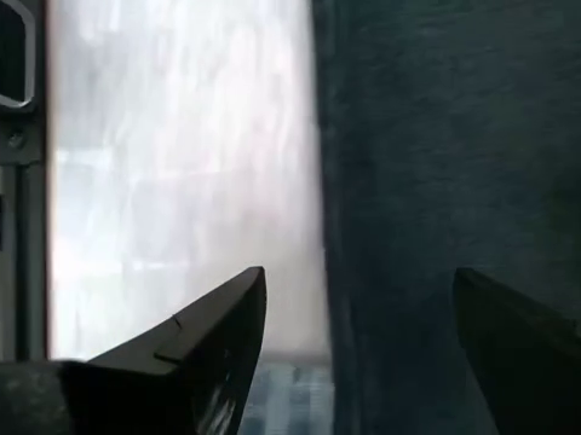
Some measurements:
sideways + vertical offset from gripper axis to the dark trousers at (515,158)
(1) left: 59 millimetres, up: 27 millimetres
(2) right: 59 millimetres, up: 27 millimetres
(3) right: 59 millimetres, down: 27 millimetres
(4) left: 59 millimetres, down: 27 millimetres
2
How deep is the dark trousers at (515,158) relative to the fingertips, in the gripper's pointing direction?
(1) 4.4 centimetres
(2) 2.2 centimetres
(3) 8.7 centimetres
1
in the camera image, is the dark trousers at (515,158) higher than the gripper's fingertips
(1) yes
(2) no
1
